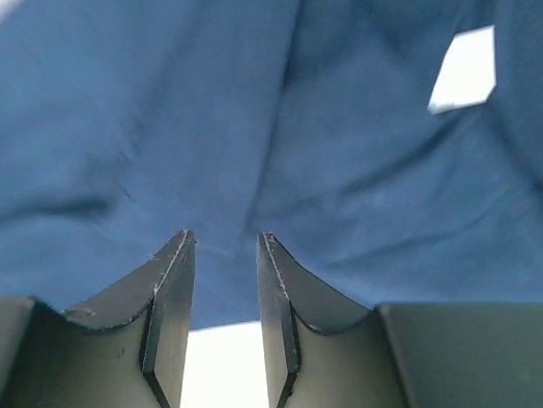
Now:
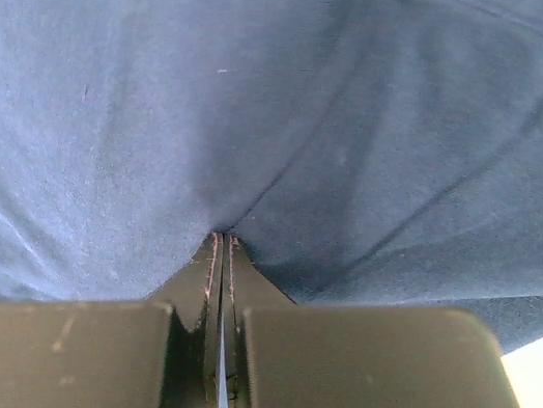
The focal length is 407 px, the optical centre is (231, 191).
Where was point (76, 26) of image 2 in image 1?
out of view
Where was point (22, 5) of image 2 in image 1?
out of view
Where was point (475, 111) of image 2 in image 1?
out of view
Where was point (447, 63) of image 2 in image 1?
out of view
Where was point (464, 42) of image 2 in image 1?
out of view
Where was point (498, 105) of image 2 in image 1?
out of view
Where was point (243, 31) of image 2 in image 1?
out of view
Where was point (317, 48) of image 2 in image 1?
out of view
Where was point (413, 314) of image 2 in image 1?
on the gripper
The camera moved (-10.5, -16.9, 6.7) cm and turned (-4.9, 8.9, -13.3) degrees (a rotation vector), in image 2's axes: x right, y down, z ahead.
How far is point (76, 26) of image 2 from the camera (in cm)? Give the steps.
In image 1: out of view, so can't triangulate
Depth by eye ≈ 12.8 cm
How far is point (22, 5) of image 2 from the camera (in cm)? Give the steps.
In image 1: out of view, so can't triangulate
Depth by eye ≈ 13.0 cm
